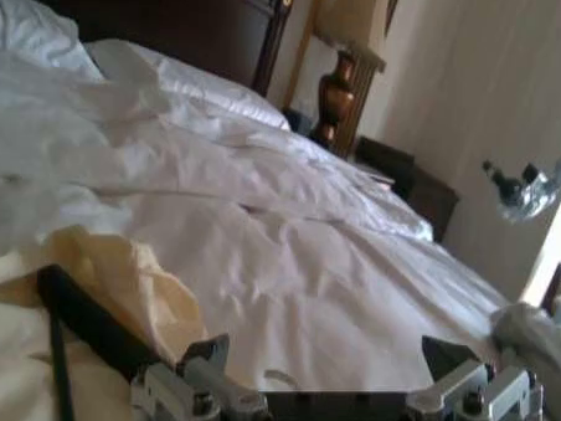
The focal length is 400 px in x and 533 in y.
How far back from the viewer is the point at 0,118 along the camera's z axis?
0.672 m

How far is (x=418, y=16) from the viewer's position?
2.855 meters

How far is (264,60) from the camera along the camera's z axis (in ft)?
6.816

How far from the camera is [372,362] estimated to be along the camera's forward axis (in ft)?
1.912

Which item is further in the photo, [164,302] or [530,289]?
[530,289]

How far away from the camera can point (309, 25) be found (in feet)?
7.315

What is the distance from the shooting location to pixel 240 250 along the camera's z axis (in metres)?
0.700

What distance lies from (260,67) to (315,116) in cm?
53.3

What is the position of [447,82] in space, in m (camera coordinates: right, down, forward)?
(1.377, -0.789, 3.240)

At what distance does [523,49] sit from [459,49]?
0.467 meters

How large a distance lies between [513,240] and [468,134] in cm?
70.2

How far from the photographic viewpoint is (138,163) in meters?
0.770

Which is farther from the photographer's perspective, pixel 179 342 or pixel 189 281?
pixel 189 281

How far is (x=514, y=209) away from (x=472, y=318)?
1.285 feet

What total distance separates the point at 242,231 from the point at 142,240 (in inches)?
7.36

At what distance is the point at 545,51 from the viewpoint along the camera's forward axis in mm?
2788

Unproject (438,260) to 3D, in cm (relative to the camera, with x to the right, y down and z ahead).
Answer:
(50.9, 12.0, 126.4)

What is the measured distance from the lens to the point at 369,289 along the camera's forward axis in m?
0.809

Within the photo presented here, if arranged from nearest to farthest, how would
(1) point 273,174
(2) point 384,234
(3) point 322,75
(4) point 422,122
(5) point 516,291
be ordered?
1. (1) point 273,174
2. (2) point 384,234
3. (3) point 322,75
4. (5) point 516,291
5. (4) point 422,122

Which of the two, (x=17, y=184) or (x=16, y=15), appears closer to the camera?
(x=17, y=184)

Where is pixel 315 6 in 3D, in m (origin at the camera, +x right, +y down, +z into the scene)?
(0.198, -0.842, 2.216)

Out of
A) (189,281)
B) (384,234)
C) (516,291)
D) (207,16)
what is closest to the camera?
(189,281)

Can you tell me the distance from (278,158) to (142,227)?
20.22 inches
